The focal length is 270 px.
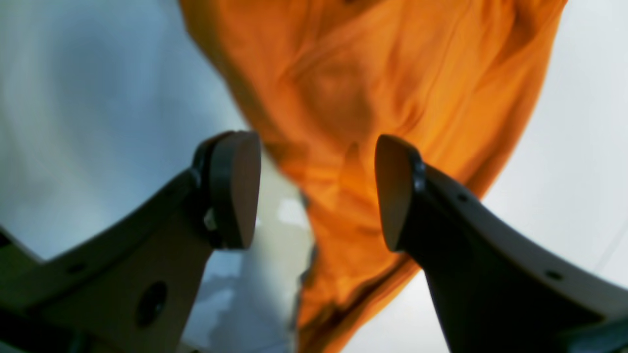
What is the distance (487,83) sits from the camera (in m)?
0.178

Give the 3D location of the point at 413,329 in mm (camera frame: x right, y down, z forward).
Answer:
(82, 126, 221)

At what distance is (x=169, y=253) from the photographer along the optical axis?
0.232ft

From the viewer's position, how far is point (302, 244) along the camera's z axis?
0.217 meters

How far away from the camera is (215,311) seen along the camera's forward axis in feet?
0.785

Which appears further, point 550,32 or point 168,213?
point 550,32

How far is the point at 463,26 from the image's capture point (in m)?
0.171

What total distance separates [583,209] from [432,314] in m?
0.132

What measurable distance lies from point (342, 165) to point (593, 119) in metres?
0.170

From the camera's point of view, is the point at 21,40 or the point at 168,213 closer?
the point at 168,213

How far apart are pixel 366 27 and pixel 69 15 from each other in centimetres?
22.2

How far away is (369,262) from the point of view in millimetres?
211

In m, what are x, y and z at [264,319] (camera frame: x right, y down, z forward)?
(-0.044, 0.125, 0.235)

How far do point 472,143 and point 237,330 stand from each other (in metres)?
0.246

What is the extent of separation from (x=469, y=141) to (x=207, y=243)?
17.9cm

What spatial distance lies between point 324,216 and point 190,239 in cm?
13.6

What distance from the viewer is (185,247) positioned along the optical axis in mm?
78

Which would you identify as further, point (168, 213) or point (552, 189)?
point (552, 189)

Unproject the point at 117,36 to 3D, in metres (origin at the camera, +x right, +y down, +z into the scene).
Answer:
(-0.147, -0.105, 0.198)

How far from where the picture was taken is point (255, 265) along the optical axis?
226mm

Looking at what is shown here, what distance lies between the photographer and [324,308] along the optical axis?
0.225 meters
